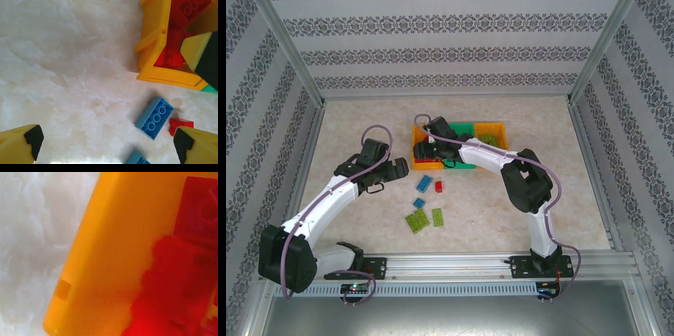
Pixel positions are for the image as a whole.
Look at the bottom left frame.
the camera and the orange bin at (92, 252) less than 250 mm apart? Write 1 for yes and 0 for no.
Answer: 1
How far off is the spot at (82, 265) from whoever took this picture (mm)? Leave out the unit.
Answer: 114
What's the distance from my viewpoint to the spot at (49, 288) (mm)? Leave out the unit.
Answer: 220
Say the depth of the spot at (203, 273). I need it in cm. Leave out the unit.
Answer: 14.1
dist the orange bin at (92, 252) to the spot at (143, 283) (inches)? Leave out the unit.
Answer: 1.6
